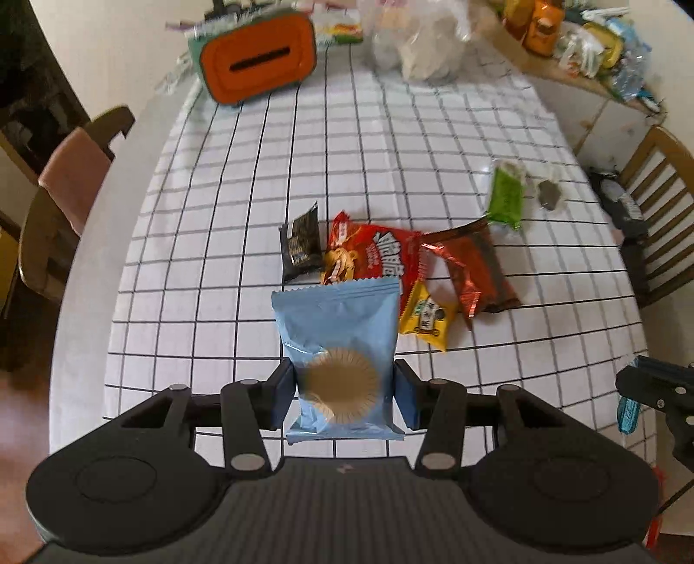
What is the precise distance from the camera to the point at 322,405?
140mm

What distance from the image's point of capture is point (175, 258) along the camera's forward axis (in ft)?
1.146

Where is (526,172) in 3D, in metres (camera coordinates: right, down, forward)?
(0.264, -0.169, 0.395)

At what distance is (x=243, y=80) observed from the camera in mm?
416

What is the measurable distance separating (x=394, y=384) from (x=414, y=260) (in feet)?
0.658

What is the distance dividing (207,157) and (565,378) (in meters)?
0.539

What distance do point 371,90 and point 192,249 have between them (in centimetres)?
38.0

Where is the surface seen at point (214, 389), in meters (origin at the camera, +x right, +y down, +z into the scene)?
(-0.126, 0.098, 0.289)

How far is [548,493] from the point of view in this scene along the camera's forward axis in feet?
0.143

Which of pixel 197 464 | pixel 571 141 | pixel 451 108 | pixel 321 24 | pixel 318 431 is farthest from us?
pixel 571 141

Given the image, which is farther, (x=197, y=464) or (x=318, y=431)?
(x=318, y=431)

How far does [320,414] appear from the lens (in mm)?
140

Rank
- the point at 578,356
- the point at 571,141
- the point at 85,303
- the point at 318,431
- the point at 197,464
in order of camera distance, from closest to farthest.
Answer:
1. the point at 197,464
2. the point at 318,431
3. the point at 578,356
4. the point at 85,303
5. the point at 571,141

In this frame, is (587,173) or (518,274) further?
(587,173)

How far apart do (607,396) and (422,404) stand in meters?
0.334

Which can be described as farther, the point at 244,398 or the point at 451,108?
the point at 451,108

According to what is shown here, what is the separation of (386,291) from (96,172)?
69.0cm

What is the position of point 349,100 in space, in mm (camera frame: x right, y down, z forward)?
(9, -300, 458)

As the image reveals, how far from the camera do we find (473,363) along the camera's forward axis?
0.294 m

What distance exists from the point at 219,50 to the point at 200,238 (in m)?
0.287

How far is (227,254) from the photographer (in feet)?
1.146

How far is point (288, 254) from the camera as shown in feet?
1.033

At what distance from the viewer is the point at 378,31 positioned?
0.410 meters
